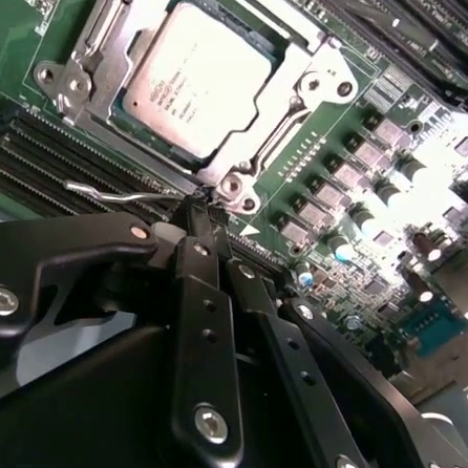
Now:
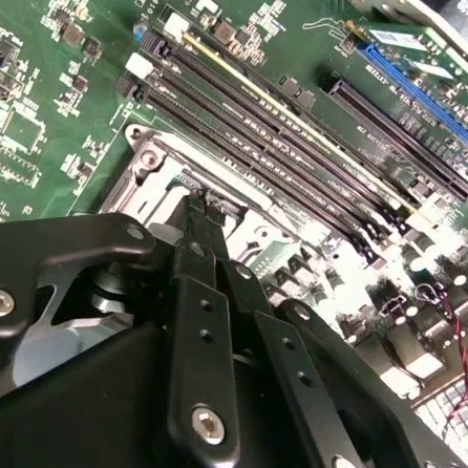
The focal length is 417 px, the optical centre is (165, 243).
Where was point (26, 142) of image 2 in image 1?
out of view
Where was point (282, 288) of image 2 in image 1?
[336, 176]
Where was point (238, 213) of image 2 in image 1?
[274, 51]
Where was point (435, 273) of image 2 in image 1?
out of view
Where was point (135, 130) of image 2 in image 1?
out of view
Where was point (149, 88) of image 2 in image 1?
out of view
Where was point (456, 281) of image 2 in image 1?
out of view
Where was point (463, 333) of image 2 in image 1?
out of view
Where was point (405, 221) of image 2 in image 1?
out of view
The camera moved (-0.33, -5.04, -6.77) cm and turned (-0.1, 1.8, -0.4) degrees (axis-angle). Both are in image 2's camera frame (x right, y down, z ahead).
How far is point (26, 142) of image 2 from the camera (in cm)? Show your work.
In image 1: out of view, so can't triangulate
Depth by eye ≈ 20.0 cm
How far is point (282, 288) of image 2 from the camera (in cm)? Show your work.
In image 1: (336, 176)
Lens distortion: small
Without the rotation = (336, 176) rotated by (0.1, -1.8, 0.4) degrees = (321, 177)
Parallax in y = 177 - 288 = -111 px
Pixels from centre = 177 - 243 = -66 px
Depth = (focal length × move down - pixels from centre × move ahead) / parallax = (417 × (-5.04) - (-66) × (-6.77)) / (-111) = (-2101.68 - 446.82) / (-111) = -2548.5 / (-111) = 23.0 cm
